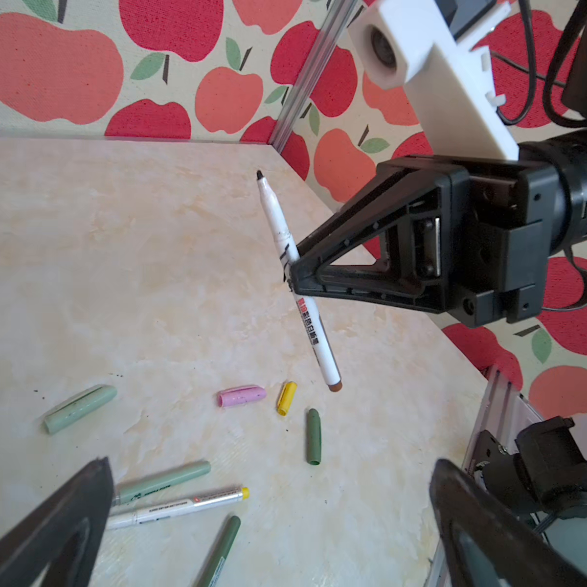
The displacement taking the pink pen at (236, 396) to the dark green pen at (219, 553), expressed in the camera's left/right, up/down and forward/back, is 4 mm left, 94 mm down and 90 mm back.
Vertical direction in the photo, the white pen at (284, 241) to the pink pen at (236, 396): down.
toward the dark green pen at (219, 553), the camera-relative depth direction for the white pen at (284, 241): farther
